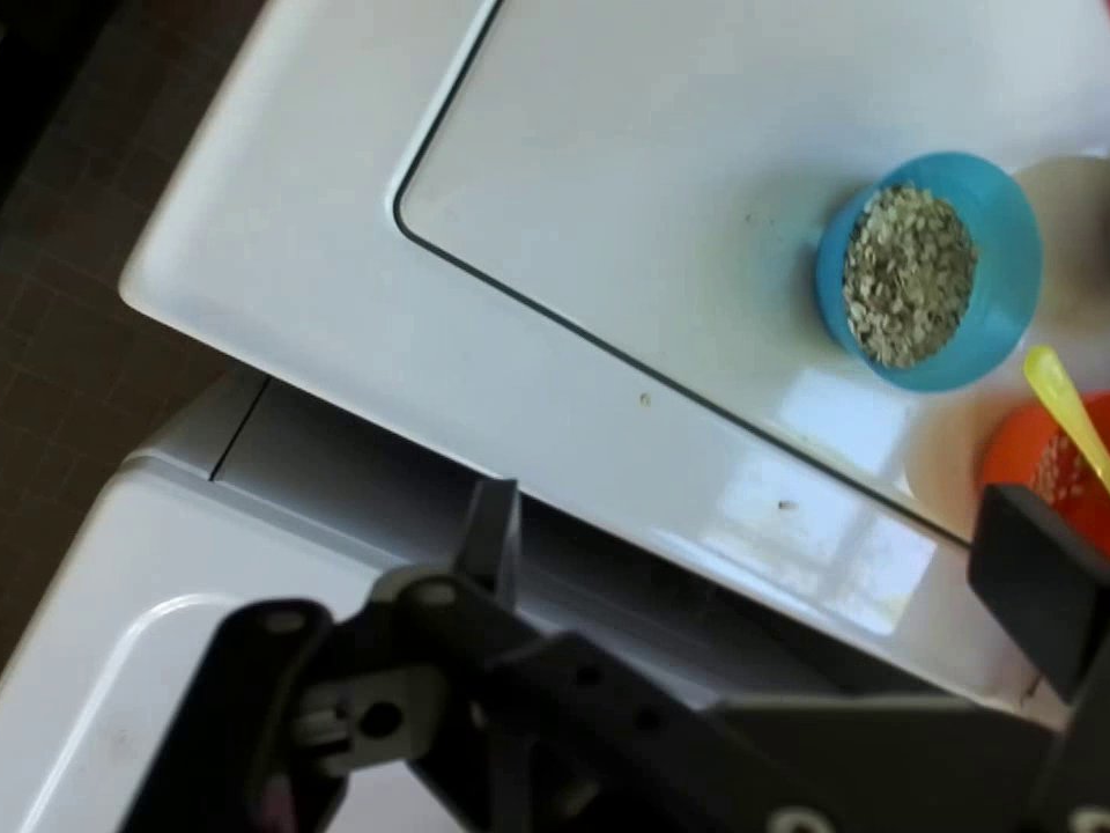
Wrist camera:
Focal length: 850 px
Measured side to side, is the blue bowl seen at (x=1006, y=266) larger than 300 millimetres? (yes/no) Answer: no
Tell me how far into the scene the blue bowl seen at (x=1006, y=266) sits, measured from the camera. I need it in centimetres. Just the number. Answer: 46
